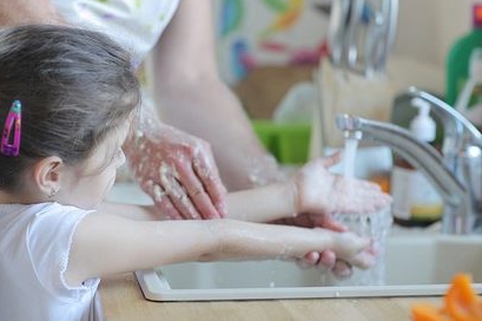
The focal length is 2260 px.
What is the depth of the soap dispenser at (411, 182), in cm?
255.3
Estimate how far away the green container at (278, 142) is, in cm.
321.0
